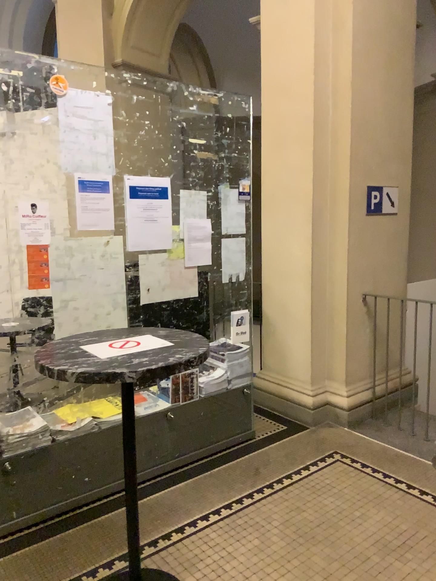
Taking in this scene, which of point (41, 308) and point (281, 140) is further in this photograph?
point (281, 140)

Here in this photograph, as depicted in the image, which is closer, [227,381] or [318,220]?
[227,381]

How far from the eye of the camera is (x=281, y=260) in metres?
3.85

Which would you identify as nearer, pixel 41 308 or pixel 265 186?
pixel 41 308

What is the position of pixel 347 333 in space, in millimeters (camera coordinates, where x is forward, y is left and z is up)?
(3756, -1017, -386)

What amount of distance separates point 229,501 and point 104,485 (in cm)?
74

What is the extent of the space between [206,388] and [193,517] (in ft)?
2.91

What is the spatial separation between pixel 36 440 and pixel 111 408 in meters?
0.44

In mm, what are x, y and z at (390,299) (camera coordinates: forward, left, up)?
(3936, -1419, -127)

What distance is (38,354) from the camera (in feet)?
5.71

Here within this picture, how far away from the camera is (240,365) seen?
3445mm

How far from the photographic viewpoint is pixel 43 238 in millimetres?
2408

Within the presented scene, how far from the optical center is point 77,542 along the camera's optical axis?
2389 millimetres

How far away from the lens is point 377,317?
3.84 metres

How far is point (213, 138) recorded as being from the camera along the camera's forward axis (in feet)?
10.0

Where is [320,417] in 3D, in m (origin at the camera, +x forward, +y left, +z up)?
(3.73, -0.80, -1.03)

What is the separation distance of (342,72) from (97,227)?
216 centimetres

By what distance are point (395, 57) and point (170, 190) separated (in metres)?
2.23

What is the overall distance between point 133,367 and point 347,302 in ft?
7.96

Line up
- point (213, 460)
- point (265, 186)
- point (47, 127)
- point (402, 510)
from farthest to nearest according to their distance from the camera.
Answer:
1. point (265, 186)
2. point (213, 460)
3. point (402, 510)
4. point (47, 127)

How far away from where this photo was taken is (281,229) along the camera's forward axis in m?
3.81

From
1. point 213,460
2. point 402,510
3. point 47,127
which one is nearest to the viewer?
point 47,127

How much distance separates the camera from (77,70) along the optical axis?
8.15 ft
